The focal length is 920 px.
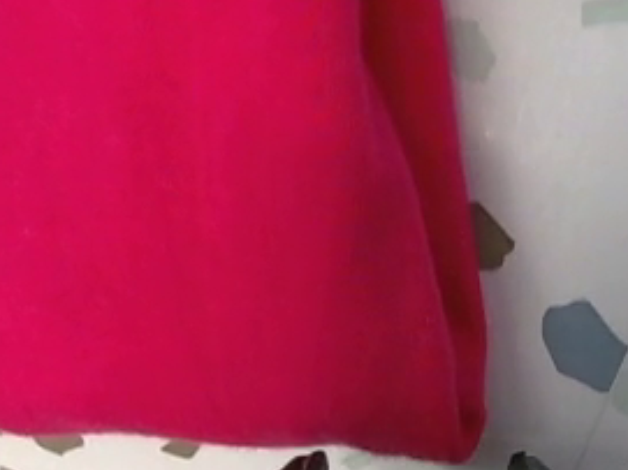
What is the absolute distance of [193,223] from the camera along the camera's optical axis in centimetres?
14.4

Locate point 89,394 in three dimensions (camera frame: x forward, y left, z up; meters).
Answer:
(0.162, 0.039, -0.028)

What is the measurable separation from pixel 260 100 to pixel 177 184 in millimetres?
20

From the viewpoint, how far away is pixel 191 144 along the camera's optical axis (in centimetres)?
14.0

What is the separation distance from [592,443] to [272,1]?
0.082 meters

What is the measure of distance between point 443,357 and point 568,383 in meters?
0.021

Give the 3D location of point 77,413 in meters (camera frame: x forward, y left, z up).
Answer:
(0.164, 0.042, -0.032)

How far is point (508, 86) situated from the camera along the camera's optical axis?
12.9 cm

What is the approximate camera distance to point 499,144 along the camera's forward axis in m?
0.132

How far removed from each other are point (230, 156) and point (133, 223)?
0.022 m

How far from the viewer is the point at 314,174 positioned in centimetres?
13.3

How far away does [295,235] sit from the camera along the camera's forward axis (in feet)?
0.448

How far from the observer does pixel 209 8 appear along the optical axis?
13.2 centimetres

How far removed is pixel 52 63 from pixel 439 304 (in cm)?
6.8

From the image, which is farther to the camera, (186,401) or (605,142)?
(186,401)

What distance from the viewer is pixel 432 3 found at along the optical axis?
12.7 cm

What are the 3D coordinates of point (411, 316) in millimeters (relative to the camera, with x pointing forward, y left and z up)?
(136, -15, -12)

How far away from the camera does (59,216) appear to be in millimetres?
154

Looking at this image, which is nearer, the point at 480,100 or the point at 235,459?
the point at 480,100

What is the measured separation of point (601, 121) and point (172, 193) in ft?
0.210

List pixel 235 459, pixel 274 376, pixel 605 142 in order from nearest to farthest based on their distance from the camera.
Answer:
1. pixel 605 142
2. pixel 274 376
3. pixel 235 459

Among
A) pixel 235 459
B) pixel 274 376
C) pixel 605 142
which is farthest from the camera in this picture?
pixel 235 459

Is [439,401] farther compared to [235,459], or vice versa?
[235,459]
